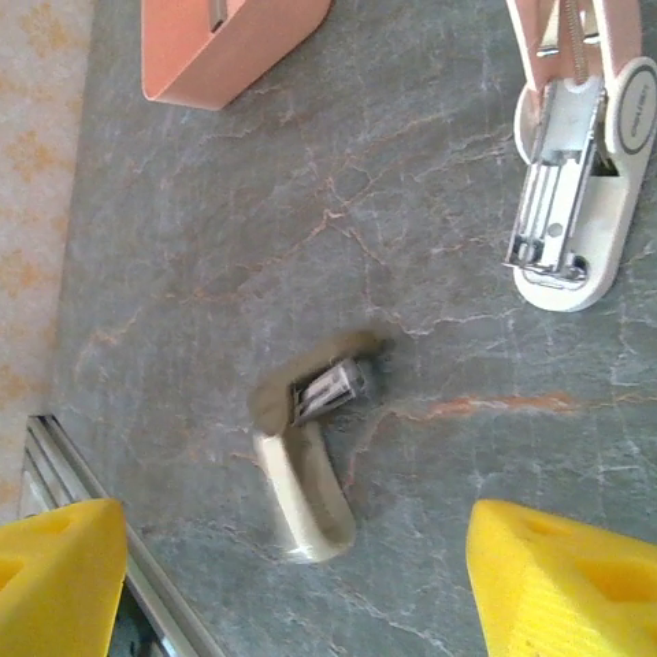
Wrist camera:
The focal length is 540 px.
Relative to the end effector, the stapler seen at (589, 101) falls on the right.
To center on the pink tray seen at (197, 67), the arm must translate left.
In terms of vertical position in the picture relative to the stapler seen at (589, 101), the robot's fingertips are further down.
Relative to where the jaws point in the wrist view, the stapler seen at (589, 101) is 6.4 cm up.
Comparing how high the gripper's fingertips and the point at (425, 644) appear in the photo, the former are higher.
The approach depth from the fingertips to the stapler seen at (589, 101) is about 7.8 cm.
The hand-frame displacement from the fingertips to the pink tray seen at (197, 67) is 5.1 cm left, 7.1 cm up and 23.6 cm forward.
